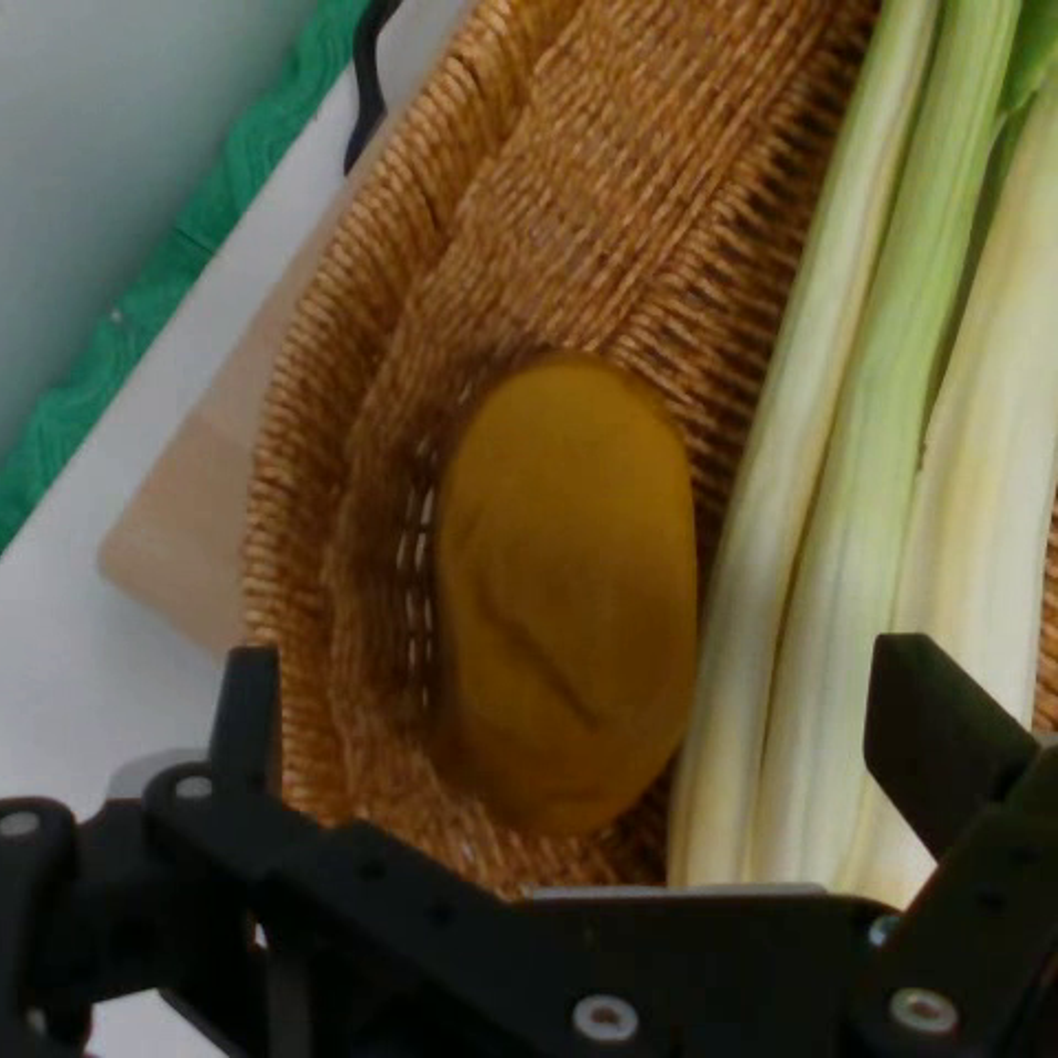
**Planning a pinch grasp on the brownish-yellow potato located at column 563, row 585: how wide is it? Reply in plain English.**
The width across the brownish-yellow potato located at column 563, row 585 works out to 4.6 centimeters.

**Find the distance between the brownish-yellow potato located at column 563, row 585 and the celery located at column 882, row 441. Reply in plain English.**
The distance of the brownish-yellow potato located at column 563, row 585 from the celery located at column 882, row 441 is about 6.5 centimeters.

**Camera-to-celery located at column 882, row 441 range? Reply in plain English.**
The range from the camera to the celery located at column 882, row 441 is 24.6 centimeters.

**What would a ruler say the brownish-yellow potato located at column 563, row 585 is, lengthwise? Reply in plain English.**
Measured end to end, the brownish-yellow potato located at column 563, row 585 is approximately 9.1 centimeters.

